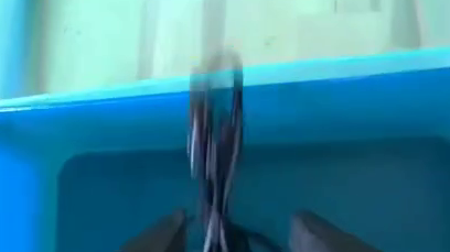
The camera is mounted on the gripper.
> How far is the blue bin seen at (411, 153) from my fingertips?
Around 12.7 cm
